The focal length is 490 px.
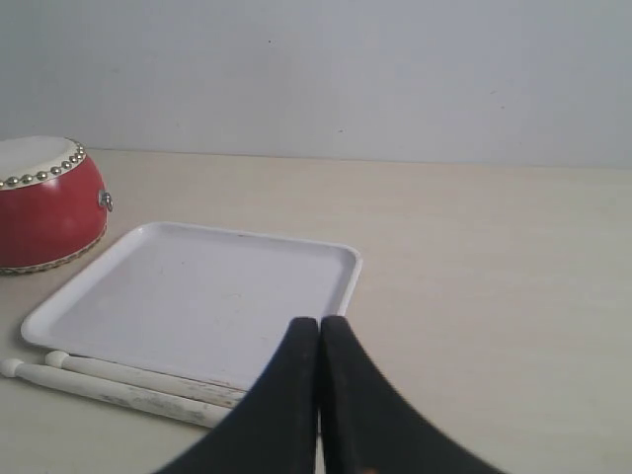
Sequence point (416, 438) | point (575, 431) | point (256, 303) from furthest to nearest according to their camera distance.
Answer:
point (256, 303) > point (575, 431) > point (416, 438)

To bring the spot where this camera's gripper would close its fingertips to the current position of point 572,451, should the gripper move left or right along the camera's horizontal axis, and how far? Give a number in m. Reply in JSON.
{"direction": "right", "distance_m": 0.156}

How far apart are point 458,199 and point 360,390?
1.706 ft

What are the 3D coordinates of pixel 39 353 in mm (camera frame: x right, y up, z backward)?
(-218, -110, -389)

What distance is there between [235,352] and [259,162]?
0.36 meters

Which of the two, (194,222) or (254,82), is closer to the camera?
(194,222)

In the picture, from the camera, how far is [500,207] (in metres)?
0.56

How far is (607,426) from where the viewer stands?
316 mm

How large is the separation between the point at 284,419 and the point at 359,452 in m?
0.01

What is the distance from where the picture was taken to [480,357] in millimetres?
367

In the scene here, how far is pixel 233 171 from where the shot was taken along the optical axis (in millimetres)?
668

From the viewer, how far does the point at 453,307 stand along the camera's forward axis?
415 mm

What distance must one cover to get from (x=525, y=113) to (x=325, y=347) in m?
0.59

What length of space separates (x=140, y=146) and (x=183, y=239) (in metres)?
0.29

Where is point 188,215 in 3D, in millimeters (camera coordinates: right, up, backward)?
(-148, -2, -567)

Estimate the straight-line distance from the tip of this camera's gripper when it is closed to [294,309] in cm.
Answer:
30.2

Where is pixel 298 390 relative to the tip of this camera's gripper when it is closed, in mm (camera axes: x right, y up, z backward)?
(-4, 4, 38)

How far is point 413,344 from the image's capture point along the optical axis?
38.1 centimetres

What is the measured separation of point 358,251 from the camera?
491 millimetres

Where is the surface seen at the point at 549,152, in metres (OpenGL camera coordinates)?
(0.301, 0.079, -0.630)

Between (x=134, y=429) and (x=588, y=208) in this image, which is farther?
(x=588, y=208)

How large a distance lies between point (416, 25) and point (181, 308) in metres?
0.41

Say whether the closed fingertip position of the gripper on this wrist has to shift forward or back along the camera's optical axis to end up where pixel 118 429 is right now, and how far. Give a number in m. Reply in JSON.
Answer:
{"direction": "forward", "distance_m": 0.206}

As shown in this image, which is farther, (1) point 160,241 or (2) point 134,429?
(1) point 160,241

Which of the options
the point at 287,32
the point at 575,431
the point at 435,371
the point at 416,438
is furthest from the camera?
the point at 287,32

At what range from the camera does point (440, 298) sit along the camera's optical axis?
425 millimetres

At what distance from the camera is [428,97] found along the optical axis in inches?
24.34
